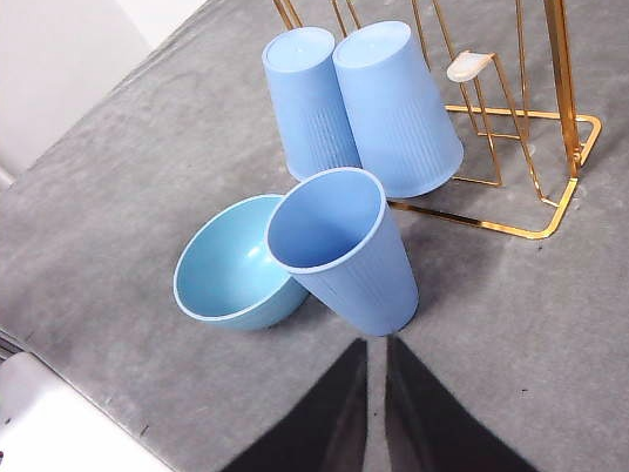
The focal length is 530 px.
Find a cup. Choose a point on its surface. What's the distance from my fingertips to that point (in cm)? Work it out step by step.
Where the fingertips would meet: at (378, 355), depth: about 12.3 cm
Cup: at (332, 233), depth: about 37.7 cm
Ahead = object depth - fingertip depth = 37.7 - 12.3 = 25.4 cm
Right of the fingertips: about -3.1 cm
Down from the fingertips: about -2.6 cm
Straight-line distance = sqrt(ahead^2 + right^2 + down^2) = sqrt(25.4^2 + (-3.1)^2 + (-2.6)^2) = 25.7 cm
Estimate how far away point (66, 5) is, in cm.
128.4
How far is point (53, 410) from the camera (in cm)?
46.7
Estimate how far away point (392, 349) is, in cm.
11.3
